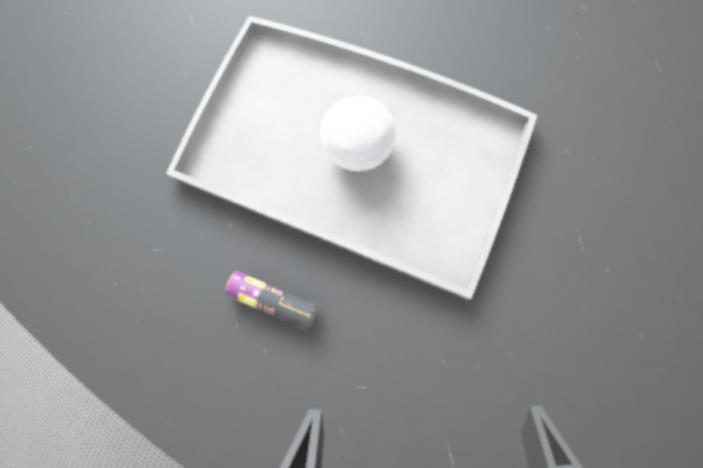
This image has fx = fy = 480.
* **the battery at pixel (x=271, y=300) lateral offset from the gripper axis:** 9 cm left
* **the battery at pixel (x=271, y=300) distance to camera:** 35 cm
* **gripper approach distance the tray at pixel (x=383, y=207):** 27 cm
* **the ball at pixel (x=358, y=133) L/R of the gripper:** left
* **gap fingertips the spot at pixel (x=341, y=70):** 35 cm
